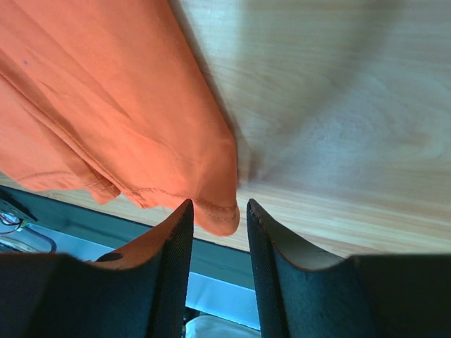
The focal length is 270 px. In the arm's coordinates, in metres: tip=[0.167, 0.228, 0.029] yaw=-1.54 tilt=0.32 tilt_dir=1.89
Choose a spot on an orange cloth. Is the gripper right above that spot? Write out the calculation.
Orange cloth: at (110, 113)
Going straight down, the gripper lands at: (222, 200)
Error right in the picture ~ -0.058 m
Error up in the picture ~ 0.043 m
Picture right, in the arm's axes = (cos(yaw), sin(yaw)) = (cos(-1.54), sin(-1.54)) = (0.031, -1.000)
Picture up, in the arm's axes = (-sin(yaw), cos(yaw)) = (1.000, 0.031)
Move = error right * picture right + error up * picture up = -0.058 * (0.031, -1.000) + 0.043 * (1.000, 0.031) = (0.041, 0.059) m
New position = tip + move = (0.167, 0.228) + (0.041, 0.059) = (0.208, 0.287) m
Distance to move = sqrt(0.041**2 + 0.059**2) = 0.072 m
Lined up (within 0.02 m)? 0.072 >= 0.02, so no
